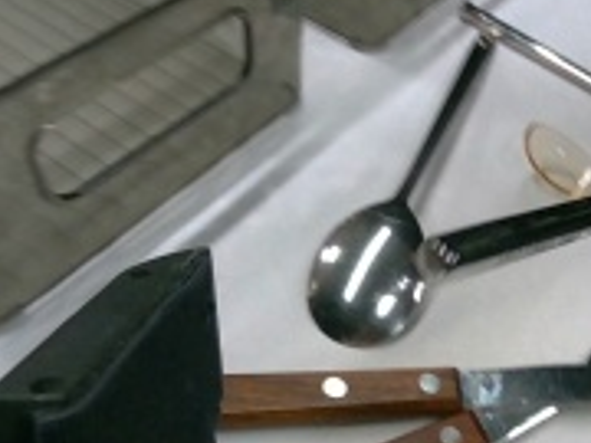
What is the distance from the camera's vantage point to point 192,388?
9.3 cm

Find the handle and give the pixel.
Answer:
[556, 218]

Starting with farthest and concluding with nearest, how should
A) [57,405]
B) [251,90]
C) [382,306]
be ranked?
[251,90] > [382,306] > [57,405]

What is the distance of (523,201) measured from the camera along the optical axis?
266 millimetres

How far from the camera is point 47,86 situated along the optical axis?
19.6 cm

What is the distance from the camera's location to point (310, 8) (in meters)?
0.331

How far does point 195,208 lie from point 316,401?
3.65 inches

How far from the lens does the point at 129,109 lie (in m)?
0.295

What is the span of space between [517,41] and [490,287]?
0.481 ft

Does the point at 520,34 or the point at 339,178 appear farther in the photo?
the point at 520,34

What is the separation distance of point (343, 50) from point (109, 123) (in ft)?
0.346

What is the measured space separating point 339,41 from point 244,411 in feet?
0.622

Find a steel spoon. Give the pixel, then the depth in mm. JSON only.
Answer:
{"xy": [369, 280], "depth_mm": 233}

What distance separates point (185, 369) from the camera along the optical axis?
0.091 m

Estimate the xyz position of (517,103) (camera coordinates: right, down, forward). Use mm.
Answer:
(97, -52, 303)

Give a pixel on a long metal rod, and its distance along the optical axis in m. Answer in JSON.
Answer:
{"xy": [589, 90], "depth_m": 0.308}

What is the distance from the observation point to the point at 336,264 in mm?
236

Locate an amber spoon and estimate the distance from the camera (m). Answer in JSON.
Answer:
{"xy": [563, 155], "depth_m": 0.281}

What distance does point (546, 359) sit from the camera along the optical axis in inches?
8.70

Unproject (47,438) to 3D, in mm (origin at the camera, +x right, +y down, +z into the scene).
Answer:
(-21, 19, 66)

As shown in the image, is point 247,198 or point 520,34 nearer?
point 247,198
